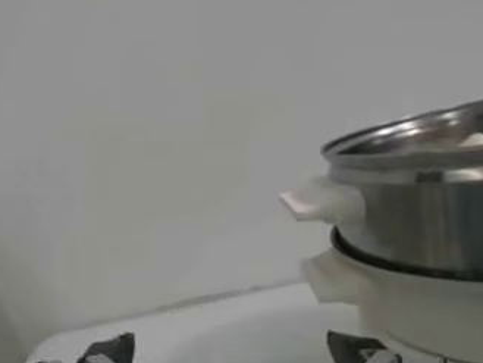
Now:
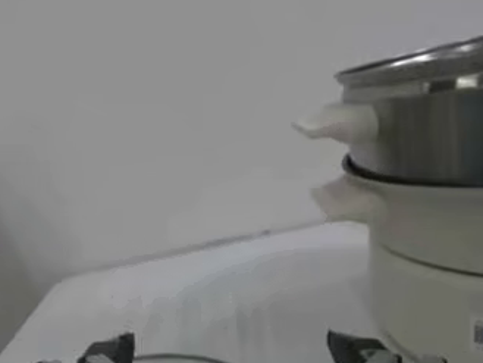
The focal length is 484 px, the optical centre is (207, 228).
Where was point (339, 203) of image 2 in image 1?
[329, 282]
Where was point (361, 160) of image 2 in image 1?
[350, 237]
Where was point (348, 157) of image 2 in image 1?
[336, 231]
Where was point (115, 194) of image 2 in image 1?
[103, 251]
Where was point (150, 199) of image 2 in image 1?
[139, 255]
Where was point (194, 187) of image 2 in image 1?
[183, 243]
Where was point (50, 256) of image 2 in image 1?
[37, 314]
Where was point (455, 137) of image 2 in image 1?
[444, 228]
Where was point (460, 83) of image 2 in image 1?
[447, 176]
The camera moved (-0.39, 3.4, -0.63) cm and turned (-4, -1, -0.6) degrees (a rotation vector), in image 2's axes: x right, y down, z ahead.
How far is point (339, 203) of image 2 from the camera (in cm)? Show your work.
In image 1: (329, 282)
Lens distortion: small
With the camera's turn undone = (329, 282) rotated by (4, 1, 0.6) degrees = (337, 249)
Disparity in y = 249 - 203 = 46 px
Pixels from centre = 249 - 228 = 21 px
Depth = (focal length × move down - pixels from centre × move ahead) / disparity = (484 × 3.4 - 21 × (-0.63)) / 46 = (1645.6 - (-13.23)) / 46 = 1658.83 / 46 = 36.1 cm
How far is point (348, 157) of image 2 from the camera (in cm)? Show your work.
In image 1: (336, 231)
Lens distortion: small
With the camera's turn undone = (336, 231) rotated by (4, 1, 0.6) degrees = (345, 199)
Disparity in y = 199 - 157 = 42 px
Pixels from centre = 199 - 228 = -29 px
Depth = (focal length × move down - pixels from centre × move ahead) / disparity = (484 × 3.4 - (-29) × (-0.63)) / 42 = (1645.6 - 18.27) / 42 = 1627.33 / 42 = 38.7 cm
